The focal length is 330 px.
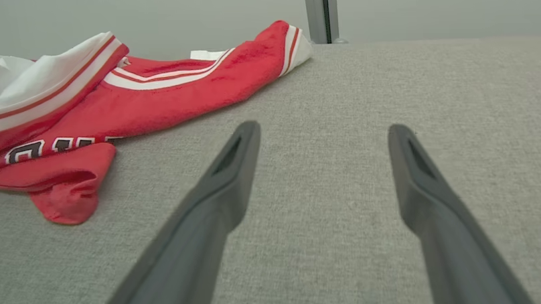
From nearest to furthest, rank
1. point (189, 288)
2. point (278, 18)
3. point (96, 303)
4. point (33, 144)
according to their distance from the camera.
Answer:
point (189, 288) < point (96, 303) < point (33, 144) < point (278, 18)

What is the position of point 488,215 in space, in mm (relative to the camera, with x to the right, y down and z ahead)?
(122, 37, 172)

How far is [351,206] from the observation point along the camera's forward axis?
19.7 cm

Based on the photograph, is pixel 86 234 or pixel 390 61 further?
pixel 390 61

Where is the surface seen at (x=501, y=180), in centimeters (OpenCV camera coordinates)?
(14.2, 1.9, 18.5)

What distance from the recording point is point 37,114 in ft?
0.916

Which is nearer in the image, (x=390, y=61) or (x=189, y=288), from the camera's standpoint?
(x=189, y=288)

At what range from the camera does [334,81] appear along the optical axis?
30.8 cm

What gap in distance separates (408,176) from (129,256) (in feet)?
0.582

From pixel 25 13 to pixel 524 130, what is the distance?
1.064 m

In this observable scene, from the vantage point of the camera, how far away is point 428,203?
0.251 ft

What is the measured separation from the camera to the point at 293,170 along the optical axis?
8.96 inches

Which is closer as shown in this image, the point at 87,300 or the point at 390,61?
the point at 87,300

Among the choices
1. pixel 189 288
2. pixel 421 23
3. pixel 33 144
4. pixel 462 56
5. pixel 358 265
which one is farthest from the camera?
pixel 421 23

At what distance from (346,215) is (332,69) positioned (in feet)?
0.600

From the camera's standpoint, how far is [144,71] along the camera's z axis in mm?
327

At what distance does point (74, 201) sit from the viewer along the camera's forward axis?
0.227 m

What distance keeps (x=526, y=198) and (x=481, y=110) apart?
8.8cm

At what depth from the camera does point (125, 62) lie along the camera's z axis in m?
0.361

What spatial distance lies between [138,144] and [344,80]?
0.615 feet

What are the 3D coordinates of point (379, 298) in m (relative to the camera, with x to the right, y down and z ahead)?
(0.052, 0.070, 0.158)

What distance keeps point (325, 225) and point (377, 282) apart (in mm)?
42

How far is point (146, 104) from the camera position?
291mm
